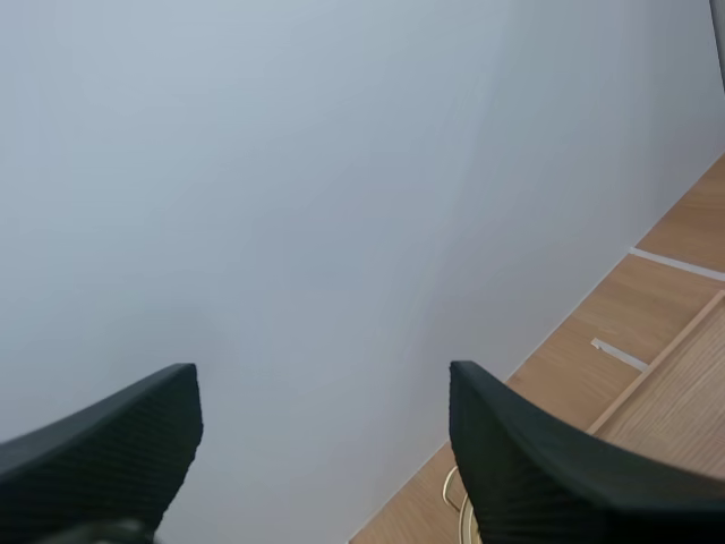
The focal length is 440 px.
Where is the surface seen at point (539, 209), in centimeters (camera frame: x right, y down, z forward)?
(22.1, -7.3, 56.7)

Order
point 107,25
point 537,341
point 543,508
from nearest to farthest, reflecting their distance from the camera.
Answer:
point 543,508 < point 107,25 < point 537,341

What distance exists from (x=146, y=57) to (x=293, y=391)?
0.345 metres

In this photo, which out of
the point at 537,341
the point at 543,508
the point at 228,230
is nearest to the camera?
the point at 543,508

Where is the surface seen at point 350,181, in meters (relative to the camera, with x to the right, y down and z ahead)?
(-0.016, -0.079, 0.418)

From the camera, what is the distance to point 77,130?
29.9 cm

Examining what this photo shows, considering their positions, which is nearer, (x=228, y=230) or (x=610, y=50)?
(x=228, y=230)

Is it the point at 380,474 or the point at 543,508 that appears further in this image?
the point at 380,474

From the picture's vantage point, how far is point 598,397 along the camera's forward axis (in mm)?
528

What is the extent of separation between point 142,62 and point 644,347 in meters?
0.594

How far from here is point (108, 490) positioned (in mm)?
76

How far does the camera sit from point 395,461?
0.613 m

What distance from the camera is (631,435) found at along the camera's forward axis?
478 mm

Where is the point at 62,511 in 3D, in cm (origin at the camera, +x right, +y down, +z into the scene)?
(-4.6, 3.7, 6.6)

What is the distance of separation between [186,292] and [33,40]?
20.3 cm

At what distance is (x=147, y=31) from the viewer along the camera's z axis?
29.9cm

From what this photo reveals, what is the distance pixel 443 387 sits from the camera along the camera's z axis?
606 millimetres

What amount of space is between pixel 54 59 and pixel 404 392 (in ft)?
1.596

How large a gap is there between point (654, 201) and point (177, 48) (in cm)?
68.3

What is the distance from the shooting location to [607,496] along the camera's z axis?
0.050 meters

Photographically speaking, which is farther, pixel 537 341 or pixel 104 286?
pixel 537 341

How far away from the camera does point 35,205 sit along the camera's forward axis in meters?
0.303

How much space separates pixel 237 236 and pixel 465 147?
25.4 cm
